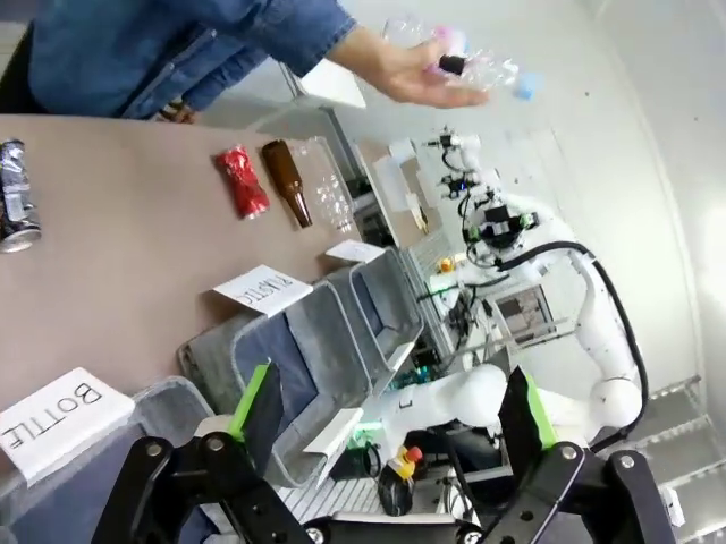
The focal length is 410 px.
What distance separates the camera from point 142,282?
477 mm

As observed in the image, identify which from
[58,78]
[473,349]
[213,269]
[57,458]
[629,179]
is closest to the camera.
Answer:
[57,458]

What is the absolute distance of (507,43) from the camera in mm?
2609

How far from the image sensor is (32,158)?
0.36 m

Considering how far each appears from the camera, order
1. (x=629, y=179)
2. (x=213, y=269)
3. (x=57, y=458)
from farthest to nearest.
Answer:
1. (x=629, y=179)
2. (x=213, y=269)
3. (x=57, y=458)

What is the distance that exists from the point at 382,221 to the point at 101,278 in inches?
57.52

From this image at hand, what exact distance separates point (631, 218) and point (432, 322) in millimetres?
2064

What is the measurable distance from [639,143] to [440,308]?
2.22 meters

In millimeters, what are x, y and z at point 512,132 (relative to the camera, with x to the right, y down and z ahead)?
(1169, -1101, 2756)

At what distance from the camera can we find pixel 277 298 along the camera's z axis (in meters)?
0.56

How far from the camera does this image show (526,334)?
7.536 ft

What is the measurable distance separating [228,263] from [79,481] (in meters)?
0.40

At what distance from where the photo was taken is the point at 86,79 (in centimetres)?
41.8

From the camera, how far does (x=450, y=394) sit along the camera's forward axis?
0.90 metres

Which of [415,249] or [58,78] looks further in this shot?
[415,249]

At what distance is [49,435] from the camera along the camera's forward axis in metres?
0.26

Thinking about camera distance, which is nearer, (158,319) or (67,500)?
(67,500)

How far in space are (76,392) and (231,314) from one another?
0.986 feet

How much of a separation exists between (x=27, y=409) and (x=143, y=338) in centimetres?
19.0

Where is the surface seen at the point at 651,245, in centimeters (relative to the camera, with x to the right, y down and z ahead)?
(231.1, -27.7, 260.7)

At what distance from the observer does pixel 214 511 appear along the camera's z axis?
1.399 feet

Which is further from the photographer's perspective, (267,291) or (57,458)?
(267,291)

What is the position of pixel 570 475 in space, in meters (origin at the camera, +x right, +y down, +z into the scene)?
(0.051, 0.046, 0.080)
